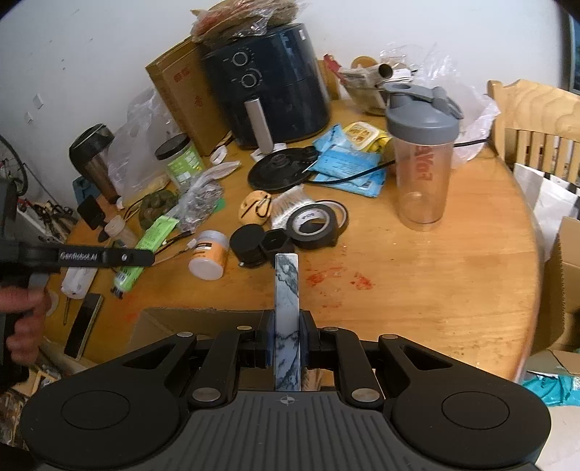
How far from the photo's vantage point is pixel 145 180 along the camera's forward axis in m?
0.632

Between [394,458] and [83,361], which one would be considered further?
[83,361]

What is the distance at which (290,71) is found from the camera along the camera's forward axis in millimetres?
472

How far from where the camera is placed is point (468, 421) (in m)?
0.044

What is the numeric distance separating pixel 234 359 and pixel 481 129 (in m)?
0.505

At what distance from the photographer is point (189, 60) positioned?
1.686ft

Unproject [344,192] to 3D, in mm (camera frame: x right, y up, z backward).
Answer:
(106, 123, -451)

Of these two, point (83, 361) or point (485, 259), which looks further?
point (83, 361)

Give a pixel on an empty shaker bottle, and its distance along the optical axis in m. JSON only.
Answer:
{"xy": [422, 159], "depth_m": 0.270}

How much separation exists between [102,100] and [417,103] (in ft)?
3.608

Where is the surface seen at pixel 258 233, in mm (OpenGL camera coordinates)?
(-34, 45, -398)

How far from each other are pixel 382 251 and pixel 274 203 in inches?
7.85

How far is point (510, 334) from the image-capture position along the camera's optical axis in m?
0.222

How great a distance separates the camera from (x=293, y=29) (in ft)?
1.344

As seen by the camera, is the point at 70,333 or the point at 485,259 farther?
the point at 70,333

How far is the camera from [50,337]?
0.533m

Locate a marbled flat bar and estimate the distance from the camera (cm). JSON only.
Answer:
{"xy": [287, 319], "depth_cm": 12.3}

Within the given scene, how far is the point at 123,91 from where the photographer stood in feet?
2.432

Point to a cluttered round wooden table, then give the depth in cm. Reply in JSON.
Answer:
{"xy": [417, 283], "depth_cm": 31.1}

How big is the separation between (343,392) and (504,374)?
0.275m
